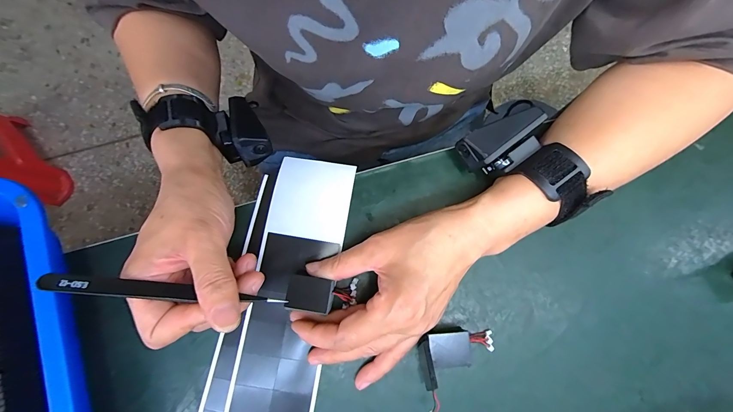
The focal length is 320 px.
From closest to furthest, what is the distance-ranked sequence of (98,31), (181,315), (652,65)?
1. (181,315)
2. (652,65)
3. (98,31)

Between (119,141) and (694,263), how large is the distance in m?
1.347

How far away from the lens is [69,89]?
106.4 centimetres

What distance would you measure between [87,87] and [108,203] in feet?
1.357

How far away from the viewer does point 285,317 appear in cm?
25.2

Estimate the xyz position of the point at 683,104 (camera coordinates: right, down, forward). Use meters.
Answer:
(0.224, -0.071, 0.226)

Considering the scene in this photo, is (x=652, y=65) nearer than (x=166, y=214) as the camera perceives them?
No

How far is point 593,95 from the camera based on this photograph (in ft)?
0.819

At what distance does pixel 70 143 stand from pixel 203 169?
3.858 ft

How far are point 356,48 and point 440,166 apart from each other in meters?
0.119

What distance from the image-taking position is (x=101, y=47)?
110.1 centimetres

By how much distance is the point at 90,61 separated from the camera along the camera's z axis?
1.095m

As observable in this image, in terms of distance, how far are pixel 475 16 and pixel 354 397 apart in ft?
0.956

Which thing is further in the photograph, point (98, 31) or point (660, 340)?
point (98, 31)

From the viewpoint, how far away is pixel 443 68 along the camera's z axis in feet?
0.854

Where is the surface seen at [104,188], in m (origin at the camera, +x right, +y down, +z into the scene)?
(-0.821, -0.056, 1.008)

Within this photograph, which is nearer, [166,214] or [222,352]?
[166,214]

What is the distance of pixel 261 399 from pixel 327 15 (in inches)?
11.12

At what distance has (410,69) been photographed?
259 mm

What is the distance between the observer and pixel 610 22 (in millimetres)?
233

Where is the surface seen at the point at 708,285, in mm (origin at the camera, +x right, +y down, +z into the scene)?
(283, 66, 265)

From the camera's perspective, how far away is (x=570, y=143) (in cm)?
23.0

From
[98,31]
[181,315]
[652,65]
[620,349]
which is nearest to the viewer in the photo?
[181,315]
